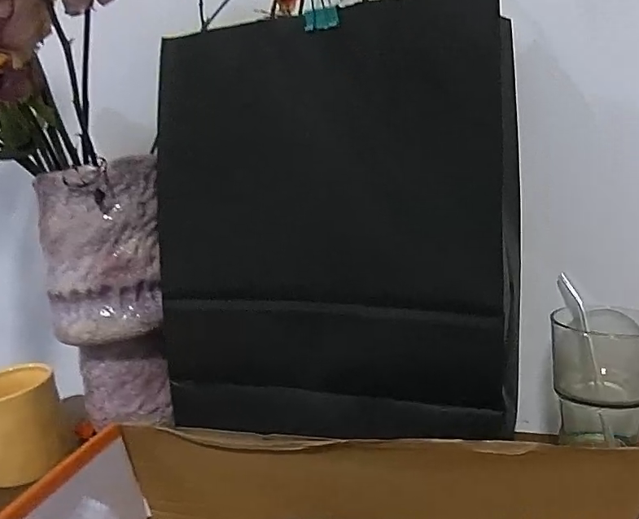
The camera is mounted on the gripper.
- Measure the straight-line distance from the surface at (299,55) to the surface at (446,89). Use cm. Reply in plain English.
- distance from the surface at (299,55) to the surface at (446,89) is roughly 10.5 cm
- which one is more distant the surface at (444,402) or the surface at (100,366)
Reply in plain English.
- Between the surface at (100,366) and the surface at (444,402), the one that lies farther from the camera is the surface at (100,366).
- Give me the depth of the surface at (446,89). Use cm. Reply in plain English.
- Relative to the camera, the surface at (446,89) sits at a depth of 33.9 cm.
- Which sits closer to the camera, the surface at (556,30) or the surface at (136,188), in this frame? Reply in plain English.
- Checking the surface at (556,30) against the surface at (136,188), the one with less depth is the surface at (556,30).
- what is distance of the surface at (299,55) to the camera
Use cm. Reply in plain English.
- The distance from the camera to the surface at (299,55) is 38.8 cm.
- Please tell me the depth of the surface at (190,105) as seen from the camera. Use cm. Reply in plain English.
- The camera is separated from the surface at (190,105) by 42.0 cm.
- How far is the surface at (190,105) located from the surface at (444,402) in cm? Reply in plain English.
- The segment joining the surface at (190,105) and the surface at (444,402) has a length of 27.0 cm.
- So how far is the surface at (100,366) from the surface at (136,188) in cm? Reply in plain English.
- Straight-line distance, the surface at (100,366) to the surface at (136,188): 15.3 cm.
